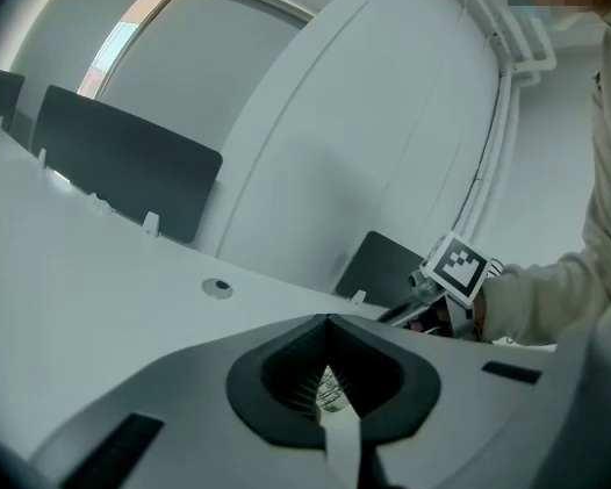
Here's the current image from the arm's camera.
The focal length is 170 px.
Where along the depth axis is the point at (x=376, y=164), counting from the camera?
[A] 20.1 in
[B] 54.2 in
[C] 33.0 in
A
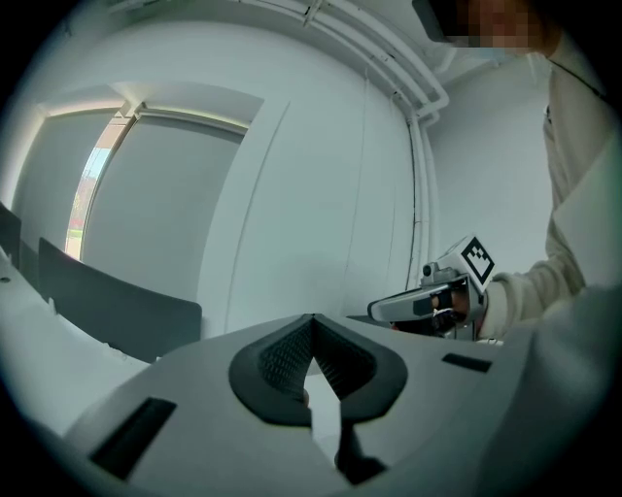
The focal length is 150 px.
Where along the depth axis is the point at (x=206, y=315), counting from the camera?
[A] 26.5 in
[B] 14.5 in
B
